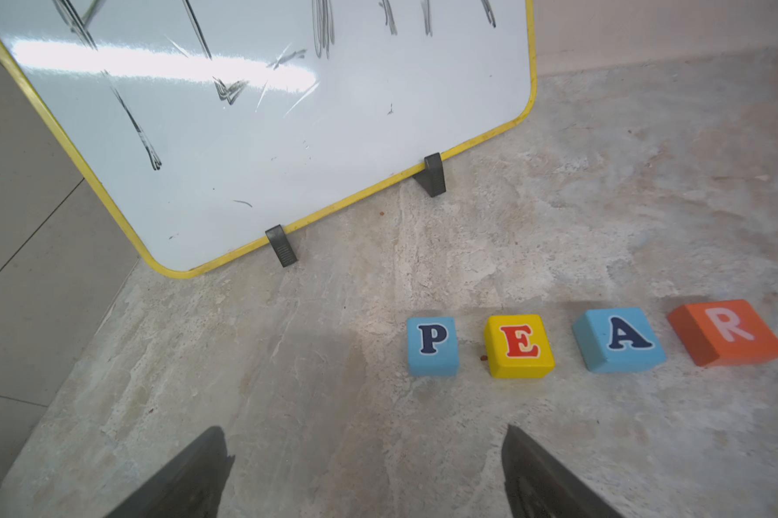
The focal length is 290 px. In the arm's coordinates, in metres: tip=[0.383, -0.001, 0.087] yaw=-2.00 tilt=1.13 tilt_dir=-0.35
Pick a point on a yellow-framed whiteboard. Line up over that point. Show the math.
Yellow-framed whiteboard: at (275, 129)
Where the gripper would land: (388, 463)
Offset right in the image ≈ -0.063 m
Offset up in the image ≈ 0.182 m
Image right, in the arm's axes = (cos(yaw), sin(yaw)) = (cos(-2.00), sin(-2.00)) = (-0.416, -0.909)
Image up, in the arm's axes = (-sin(yaw), cos(yaw)) = (0.909, -0.416)
Move = offset right × image right + offset up × image up = -0.063 × (-0.416, -0.909) + 0.182 × (0.909, -0.416) = (0.192, -0.018) m
Goal = tip + move = (0.383, -0.001) + (0.192, -0.018) = (0.575, -0.019) m
Distance to move = √(0.192² + (-0.018)²) = 0.193 m
Lined up before moving (within 0.02 m)? 0.193 ≥ 0.02, so no
